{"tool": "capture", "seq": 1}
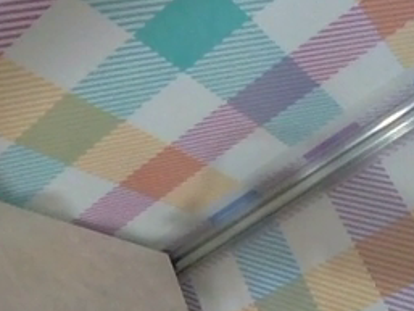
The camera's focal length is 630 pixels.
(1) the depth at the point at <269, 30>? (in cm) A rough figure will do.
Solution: 68cm.
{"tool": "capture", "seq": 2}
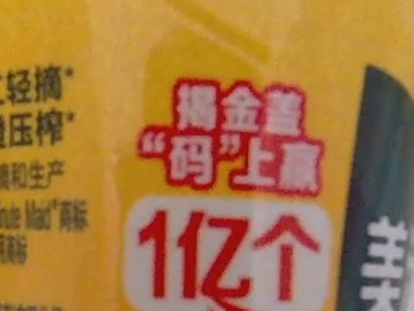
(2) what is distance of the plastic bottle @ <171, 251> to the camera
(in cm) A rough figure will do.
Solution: 5cm.
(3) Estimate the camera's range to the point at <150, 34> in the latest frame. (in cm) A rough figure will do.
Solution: 5cm.
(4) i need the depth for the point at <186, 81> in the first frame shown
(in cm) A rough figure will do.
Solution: 70cm.
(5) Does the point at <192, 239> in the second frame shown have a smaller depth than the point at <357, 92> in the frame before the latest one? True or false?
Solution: True.
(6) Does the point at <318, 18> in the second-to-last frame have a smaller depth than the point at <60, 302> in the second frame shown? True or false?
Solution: False.
